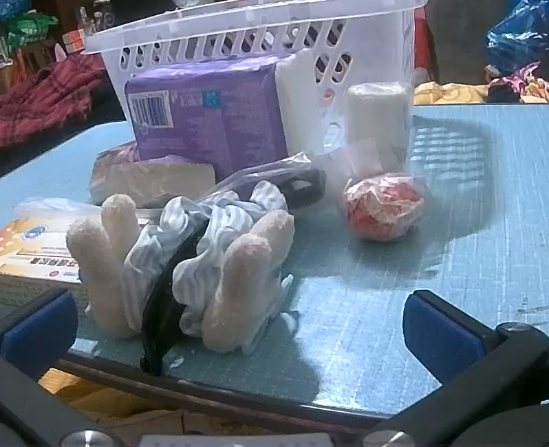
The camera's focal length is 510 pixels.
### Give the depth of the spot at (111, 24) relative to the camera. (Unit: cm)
About 312.5 centimetres

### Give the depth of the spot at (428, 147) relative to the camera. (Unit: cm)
About 39.3 centimetres

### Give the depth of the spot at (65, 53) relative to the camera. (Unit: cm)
About 305.7 centimetres

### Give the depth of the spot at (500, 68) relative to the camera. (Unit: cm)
About 149.4 centimetres

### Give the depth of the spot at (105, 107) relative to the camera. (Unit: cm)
About 145.4 centimetres

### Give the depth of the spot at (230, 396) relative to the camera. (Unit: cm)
About 19.7 centimetres

